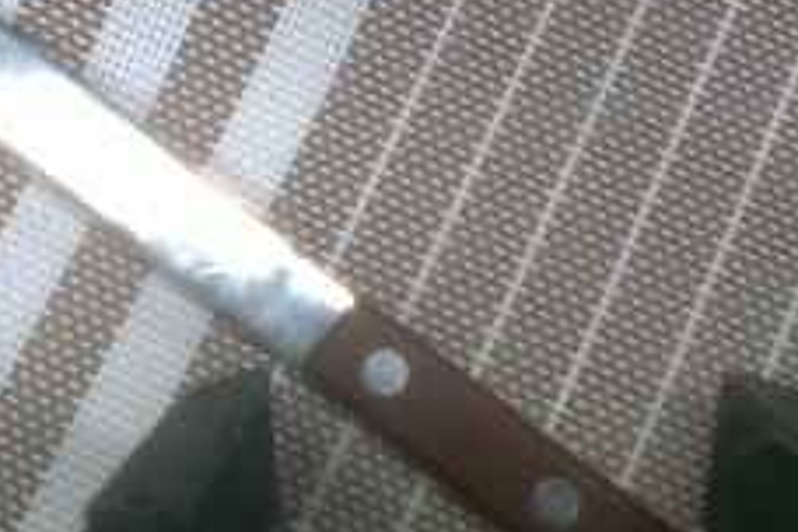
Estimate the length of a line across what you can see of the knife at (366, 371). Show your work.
Physical size ≈ 1.4 cm
Edges: (344, 401), (402, 327)
Size in pixels = √((402 - 344)² + (401 - 327)²) = 94 px
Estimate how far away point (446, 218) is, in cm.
11.8
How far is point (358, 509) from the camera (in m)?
0.112
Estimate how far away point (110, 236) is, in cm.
11.6
